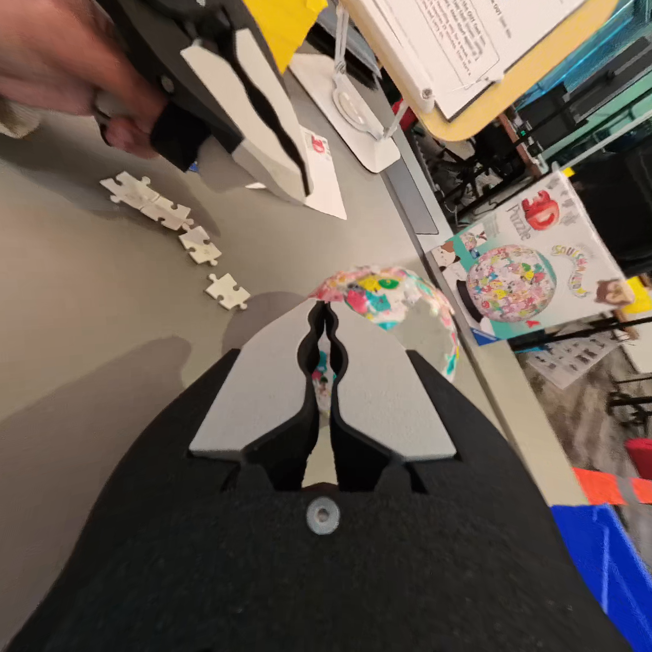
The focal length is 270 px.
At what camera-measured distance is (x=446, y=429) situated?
0.226ft

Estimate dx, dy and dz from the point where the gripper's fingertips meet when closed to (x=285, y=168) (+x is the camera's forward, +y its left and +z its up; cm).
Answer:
(2.7, 2.5, 8.8)

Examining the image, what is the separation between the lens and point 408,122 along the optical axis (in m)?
2.286

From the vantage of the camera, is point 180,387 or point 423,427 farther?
point 180,387

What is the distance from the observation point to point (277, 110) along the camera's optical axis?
169mm

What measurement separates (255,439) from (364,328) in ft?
0.188

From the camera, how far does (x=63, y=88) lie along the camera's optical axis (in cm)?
15.1

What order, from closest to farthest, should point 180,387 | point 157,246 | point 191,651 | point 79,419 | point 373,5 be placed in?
1. point 191,651
2. point 79,419
3. point 180,387
4. point 157,246
5. point 373,5

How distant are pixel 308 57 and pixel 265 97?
442mm

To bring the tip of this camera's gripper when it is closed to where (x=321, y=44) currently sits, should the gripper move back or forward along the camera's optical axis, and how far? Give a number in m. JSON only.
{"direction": "forward", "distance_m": 0.375}

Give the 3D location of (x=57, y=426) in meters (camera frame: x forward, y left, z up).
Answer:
(0.153, 0.150, -0.056)

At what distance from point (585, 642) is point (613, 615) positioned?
508 millimetres

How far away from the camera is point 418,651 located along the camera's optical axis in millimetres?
36

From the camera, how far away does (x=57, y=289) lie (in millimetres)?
174

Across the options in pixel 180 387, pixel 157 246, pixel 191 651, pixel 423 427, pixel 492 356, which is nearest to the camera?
pixel 191 651

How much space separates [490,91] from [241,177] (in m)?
0.373

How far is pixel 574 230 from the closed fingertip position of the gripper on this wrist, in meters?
0.402

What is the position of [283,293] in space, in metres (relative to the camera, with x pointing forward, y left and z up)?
(0.275, 0.043, 0.032)

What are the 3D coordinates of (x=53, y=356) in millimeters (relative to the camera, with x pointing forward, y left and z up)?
(162, 161, -18)

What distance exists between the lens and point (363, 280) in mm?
174

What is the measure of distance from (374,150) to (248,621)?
0.589 metres

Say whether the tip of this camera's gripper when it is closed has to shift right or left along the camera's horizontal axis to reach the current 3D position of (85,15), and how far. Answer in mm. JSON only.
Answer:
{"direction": "left", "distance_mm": 112}

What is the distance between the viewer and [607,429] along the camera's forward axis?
9.452 feet

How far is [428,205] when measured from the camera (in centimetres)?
56.5

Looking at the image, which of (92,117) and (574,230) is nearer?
(92,117)

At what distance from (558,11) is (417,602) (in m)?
0.546

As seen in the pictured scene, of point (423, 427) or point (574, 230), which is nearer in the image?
point (423, 427)
